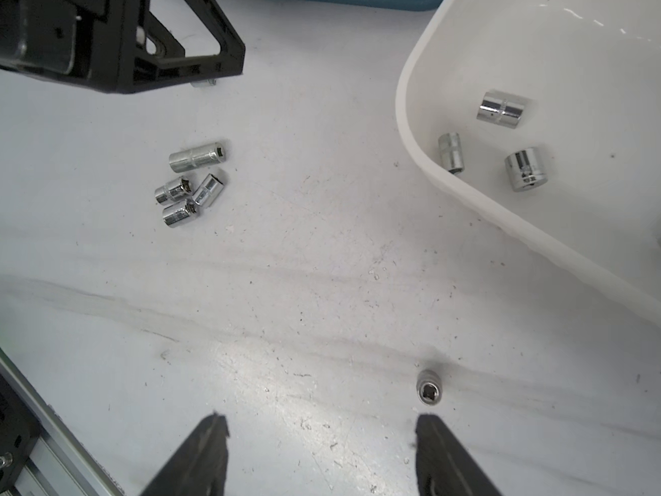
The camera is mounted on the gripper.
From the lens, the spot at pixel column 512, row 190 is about 0.23 m away.
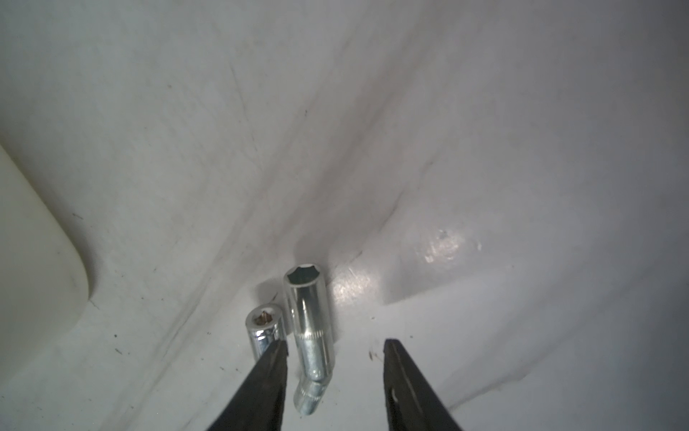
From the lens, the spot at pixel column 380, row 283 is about 0.11 m away.
